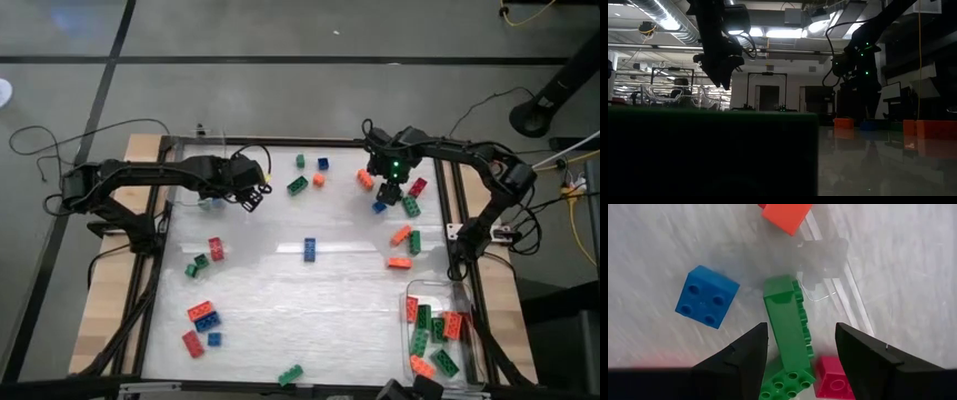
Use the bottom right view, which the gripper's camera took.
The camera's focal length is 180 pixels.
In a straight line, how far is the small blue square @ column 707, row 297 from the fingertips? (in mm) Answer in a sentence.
Measured from the fingertips, the small blue square @ column 707, row 297 is 66 millimetres away.
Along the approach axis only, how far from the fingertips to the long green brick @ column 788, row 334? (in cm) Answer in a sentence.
Depth-wise, along the approach, the long green brick @ column 788, row 334 lies in front of the fingers by 0.8 centimetres.
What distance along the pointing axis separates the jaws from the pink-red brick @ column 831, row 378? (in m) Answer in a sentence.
Counting only the direction the gripper points, the pink-red brick @ column 831, row 378 is ahead of the jaw tips by 0.023 metres.
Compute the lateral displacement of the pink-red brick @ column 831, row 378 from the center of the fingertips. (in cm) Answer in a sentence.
The arm's lateral step to align the jaws with the pink-red brick @ column 831, row 378 is 3.2 centimetres right.
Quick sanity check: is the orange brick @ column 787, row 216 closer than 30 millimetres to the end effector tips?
Nope.
